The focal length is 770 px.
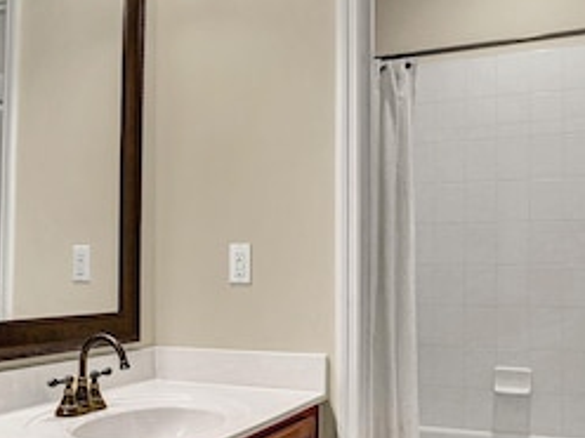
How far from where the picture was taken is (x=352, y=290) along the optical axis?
2.05 m

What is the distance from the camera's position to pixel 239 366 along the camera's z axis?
2.16 metres

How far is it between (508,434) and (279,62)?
2.08 meters

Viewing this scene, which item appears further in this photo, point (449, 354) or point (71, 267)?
point (449, 354)

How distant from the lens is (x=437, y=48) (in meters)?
3.44

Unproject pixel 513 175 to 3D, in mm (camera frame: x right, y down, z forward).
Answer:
(978, -183, 3527)

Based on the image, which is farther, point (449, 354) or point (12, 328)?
point (449, 354)

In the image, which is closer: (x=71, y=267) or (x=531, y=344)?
(x=71, y=267)

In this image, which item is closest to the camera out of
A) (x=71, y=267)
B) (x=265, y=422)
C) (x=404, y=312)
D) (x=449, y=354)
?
(x=265, y=422)

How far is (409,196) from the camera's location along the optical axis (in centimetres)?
305

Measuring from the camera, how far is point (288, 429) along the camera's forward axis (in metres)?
1.84

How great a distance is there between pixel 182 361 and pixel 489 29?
6.69 feet

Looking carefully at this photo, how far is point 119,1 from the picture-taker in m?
2.21

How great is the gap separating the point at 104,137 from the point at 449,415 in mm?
2166

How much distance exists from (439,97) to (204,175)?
1.76 metres

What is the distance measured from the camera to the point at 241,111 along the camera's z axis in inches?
87.5

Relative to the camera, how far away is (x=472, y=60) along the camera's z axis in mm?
3626

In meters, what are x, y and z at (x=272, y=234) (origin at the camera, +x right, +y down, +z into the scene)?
(-0.06, 0.05, 2.16)

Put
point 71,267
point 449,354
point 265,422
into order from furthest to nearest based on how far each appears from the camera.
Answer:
point 449,354
point 71,267
point 265,422

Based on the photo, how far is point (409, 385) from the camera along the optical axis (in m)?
2.90

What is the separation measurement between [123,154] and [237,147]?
32 centimetres

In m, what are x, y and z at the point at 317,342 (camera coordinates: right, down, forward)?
(0.06, 0.34, 2.09)

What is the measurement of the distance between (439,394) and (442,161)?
1.08 meters
